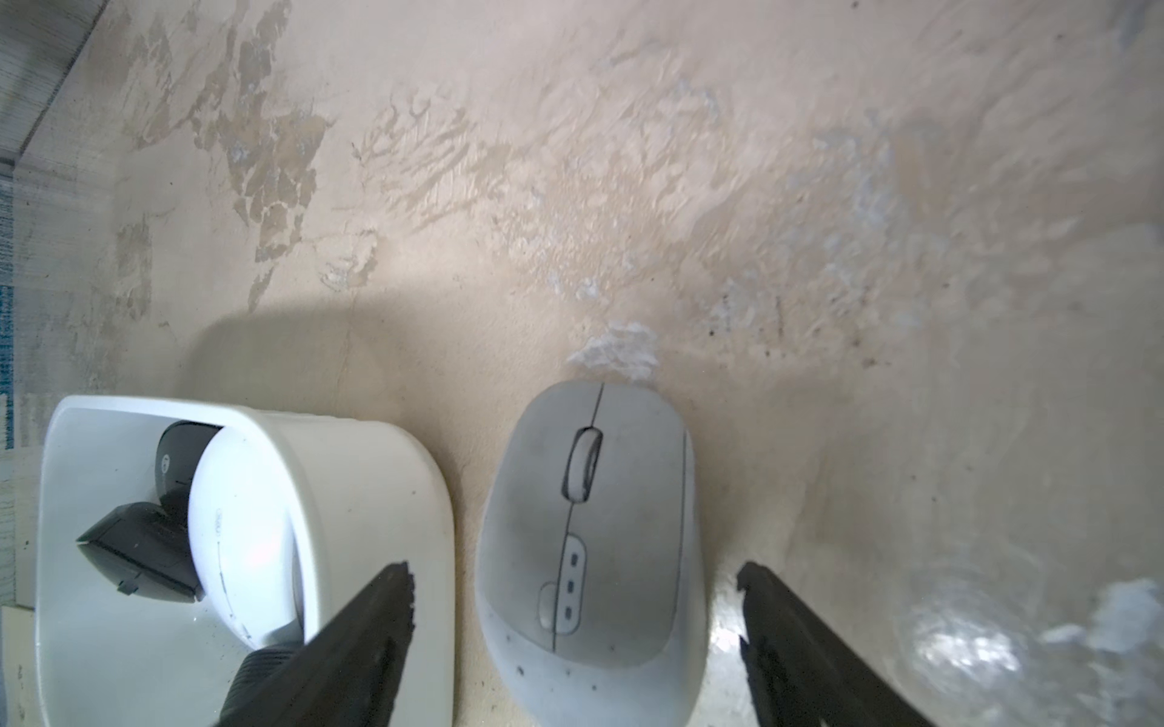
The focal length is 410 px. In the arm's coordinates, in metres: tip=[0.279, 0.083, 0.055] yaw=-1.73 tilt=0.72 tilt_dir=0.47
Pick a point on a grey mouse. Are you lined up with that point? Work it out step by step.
Grey mouse: at (591, 536)
Spot straight below the gripper: (592, 579)
Gap right in the picture ≈ -0.001 m
Gap up in the picture ≈ 0.009 m
Picture right, in the arm's axes = (cos(yaw), sin(yaw)) = (cos(-1.73), sin(-1.73)) = (-0.159, -0.987)
Picture up, in the arm's axes = (-sin(yaw), cos(yaw)) = (0.987, -0.159)
Move = gap right × picture right + gap up × picture up = -0.001 × (-0.159, -0.987) + 0.009 × (0.987, -0.159) = (0.009, 0.000) m
Target = tip + move = (0.279, 0.083) + (0.009, 0.000) = (0.288, 0.083) m
Length of the move = √(0.009² + 0.000²) = 0.009 m
Lined up (within 0.02 m)? 0.009 < 0.02, so yes
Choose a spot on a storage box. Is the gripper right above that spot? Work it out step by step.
Storage box: at (377, 453)
Spot straight below the gripper: (592, 579)
Gap right in the picture ≈ -0.084 m
Gap up in the picture ≈ 0.024 m
Picture right, in the arm's axes = (cos(yaw), sin(yaw)) = (cos(-1.73), sin(-1.73)) = (-0.159, -0.987)
Picture up, in the arm's axes = (-sin(yaw), cos(yaw)) = (0.987, -0.159)
Move = gap right × picture right + gap up × picture up = -0.084 × (-0.159, -0.987) + 0.024 × (0.987, -0.159) = (0.037, 0.079) m
Target = tip + move = (0.279, 0.083) + (0.037, 0.079) = (0.316, 0.162) m
Length of the move = √(0.037² + 0.079²) = 0.087 m
Lined up (within 0.02 m)? 0.087 ≥ 0.02, so no
